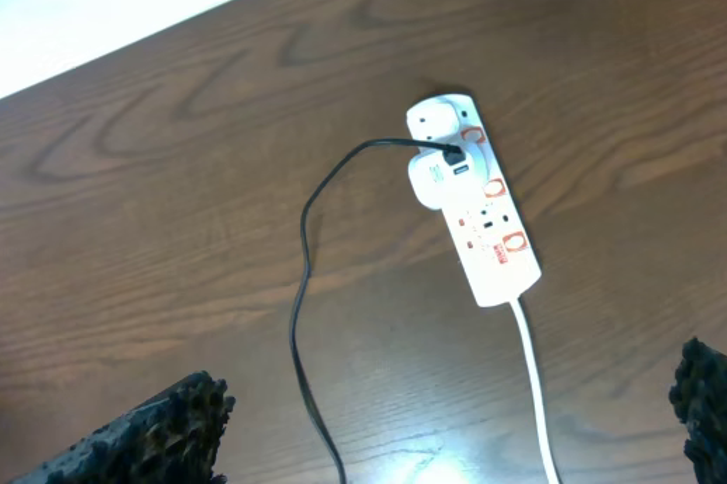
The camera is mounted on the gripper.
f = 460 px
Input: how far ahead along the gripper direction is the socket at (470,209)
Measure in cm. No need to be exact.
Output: 32 cm.
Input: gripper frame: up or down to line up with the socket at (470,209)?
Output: Down.
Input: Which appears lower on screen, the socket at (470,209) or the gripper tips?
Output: The gripper tips.
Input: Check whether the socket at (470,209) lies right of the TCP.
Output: Yes.
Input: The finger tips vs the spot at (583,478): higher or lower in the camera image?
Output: Higher.
